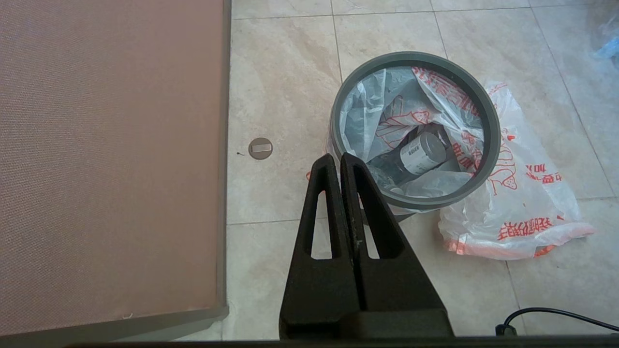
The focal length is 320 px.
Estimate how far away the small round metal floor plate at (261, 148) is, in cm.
78.7
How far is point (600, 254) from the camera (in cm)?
69.7
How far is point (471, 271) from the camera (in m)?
0.684
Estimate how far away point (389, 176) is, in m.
0.598
